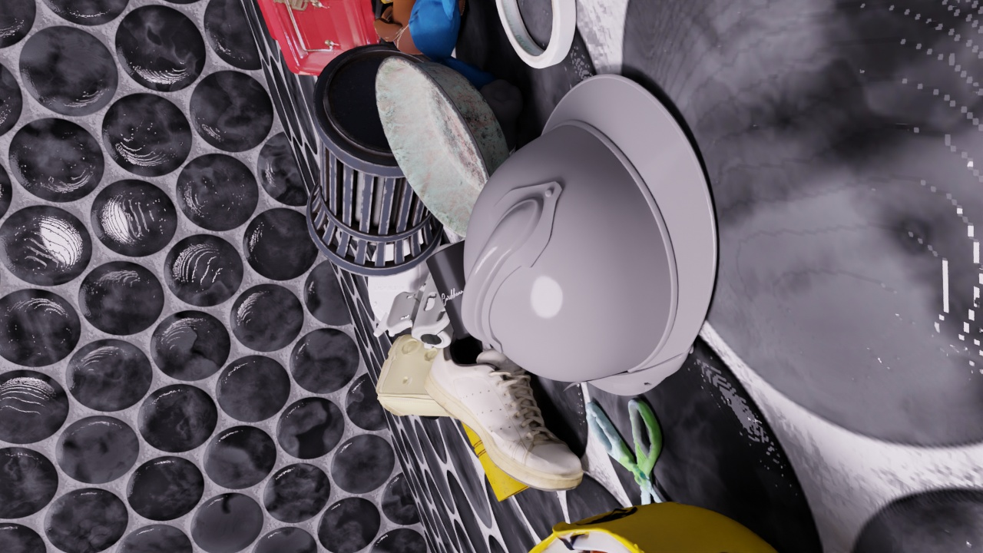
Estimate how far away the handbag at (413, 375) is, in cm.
96.1
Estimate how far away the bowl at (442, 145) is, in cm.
56.4
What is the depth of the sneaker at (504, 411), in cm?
77.8
